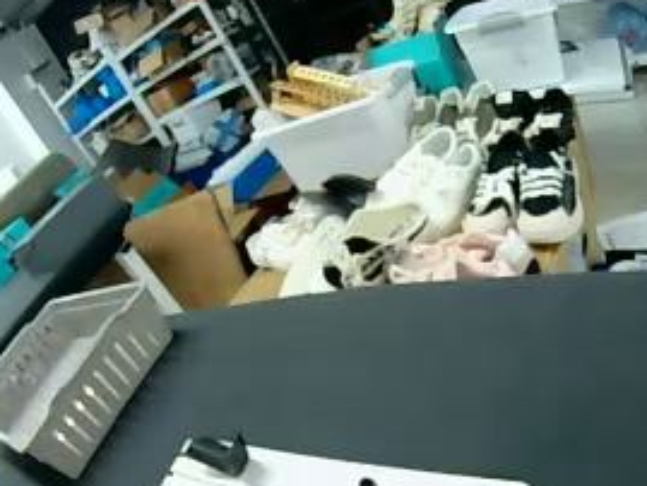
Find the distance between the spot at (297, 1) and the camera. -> 145.2 in
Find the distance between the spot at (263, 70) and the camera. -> 142.8 in
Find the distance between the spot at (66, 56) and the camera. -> 179.8 in
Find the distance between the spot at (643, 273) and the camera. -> 13.2 in
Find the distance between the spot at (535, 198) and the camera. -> 31.9 in
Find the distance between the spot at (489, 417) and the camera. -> 11.8 in
